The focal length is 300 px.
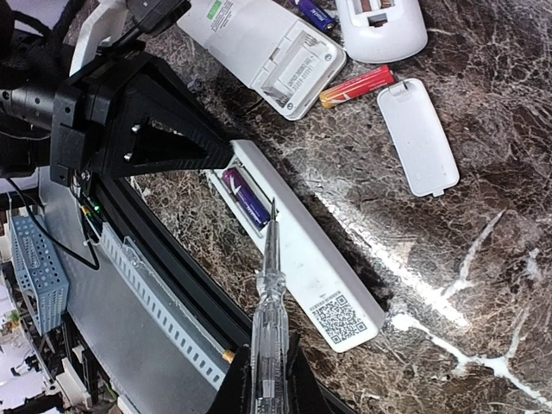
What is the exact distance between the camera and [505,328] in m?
0.124

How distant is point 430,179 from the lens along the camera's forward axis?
5.42 inches

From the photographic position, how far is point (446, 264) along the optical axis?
5.58 inches

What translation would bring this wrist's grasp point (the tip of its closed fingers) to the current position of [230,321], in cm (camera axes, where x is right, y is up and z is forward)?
(-3.3, -4.8, 15.2)

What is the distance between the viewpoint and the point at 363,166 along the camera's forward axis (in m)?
0.160

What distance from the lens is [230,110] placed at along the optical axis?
0.669ft

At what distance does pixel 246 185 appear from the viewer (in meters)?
0.186

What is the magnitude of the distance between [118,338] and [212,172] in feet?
1.245

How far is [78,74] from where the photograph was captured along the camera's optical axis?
115mm

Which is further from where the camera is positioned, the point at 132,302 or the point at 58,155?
the point at 132,302

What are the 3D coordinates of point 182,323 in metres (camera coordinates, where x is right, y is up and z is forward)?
(-0.089, -0.121, 0.284)

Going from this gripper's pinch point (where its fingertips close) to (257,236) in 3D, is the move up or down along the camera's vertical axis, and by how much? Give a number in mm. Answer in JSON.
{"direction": "up", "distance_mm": 33}

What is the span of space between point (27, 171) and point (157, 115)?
0.301 meters

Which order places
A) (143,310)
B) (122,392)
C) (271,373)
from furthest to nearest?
1. (122,392)
2. (143,310)
3. (271,373)

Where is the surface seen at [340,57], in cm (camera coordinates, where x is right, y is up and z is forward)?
(4.0, 8.3, 14.5)

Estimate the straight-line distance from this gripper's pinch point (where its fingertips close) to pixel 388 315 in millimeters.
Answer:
105

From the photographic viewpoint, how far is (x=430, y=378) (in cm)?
15.4

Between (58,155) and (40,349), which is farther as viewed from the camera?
(40,349)

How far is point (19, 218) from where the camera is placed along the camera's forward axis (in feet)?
1.634

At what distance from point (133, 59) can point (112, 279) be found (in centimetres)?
31.8

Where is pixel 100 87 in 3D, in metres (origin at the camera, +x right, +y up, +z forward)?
(-0.079, 0.057, 0.117)

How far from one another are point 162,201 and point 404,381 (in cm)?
25.3

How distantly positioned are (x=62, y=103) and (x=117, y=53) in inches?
2.34

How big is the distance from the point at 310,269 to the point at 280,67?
120 mm

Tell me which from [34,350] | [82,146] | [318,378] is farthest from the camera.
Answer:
[34,350]

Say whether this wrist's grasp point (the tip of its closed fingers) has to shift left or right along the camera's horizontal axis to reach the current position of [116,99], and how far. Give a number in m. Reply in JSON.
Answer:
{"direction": "left", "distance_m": 0.074}
